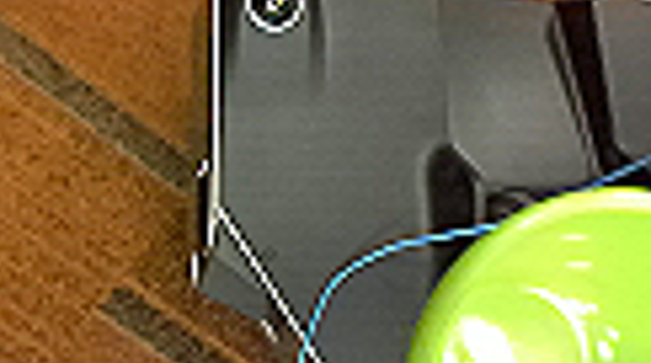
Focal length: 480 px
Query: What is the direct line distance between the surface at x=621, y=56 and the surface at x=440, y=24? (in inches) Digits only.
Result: 8.7
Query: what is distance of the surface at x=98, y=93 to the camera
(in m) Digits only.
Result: 0.675
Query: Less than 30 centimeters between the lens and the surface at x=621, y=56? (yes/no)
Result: No.
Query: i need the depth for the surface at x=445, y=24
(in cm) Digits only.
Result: 53.6
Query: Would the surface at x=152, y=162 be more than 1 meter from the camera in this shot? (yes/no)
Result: No.
